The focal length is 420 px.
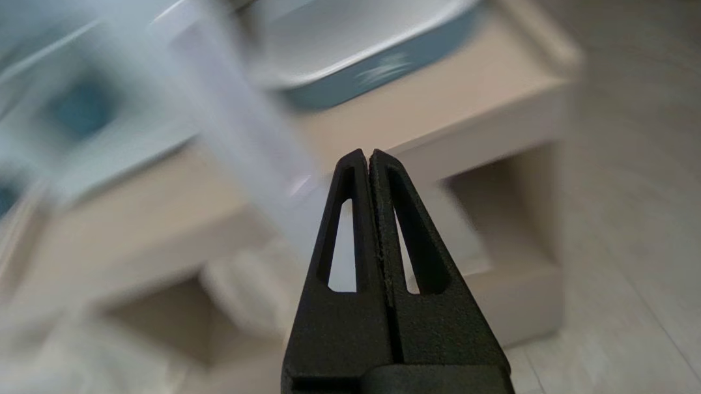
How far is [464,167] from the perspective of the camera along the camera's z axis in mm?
583

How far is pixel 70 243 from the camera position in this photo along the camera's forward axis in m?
0.652

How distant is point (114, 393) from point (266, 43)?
0.887 m

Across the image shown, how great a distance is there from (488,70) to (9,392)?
1336mm

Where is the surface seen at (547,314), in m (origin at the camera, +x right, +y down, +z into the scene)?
(0.470, 0.280, 1.040)

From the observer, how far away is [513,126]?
0.540 metres

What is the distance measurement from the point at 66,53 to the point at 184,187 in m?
0.320

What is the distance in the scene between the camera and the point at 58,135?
0.709 metres

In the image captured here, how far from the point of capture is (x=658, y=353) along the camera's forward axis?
1.066 meters

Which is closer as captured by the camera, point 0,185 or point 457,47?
point 457,47

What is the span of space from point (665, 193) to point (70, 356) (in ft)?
5.390

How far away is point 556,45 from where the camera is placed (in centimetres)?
48.2

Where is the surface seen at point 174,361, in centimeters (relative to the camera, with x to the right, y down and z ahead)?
(-37.6, 35.1, 90.3)

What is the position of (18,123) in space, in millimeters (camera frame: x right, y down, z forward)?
(-558, -124, 688)

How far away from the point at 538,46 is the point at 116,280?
26.15 inches

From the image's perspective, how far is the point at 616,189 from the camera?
133.1 centimetres

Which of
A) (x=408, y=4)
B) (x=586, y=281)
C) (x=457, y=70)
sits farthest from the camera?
(x=586, y=281)

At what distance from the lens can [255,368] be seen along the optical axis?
0.979 m

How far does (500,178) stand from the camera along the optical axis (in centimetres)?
101.2

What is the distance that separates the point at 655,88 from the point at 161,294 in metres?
1.679

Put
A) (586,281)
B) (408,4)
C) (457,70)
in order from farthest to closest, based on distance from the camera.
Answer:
(586,281) → (408,4) → (457,70)

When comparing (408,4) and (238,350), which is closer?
(408,4)
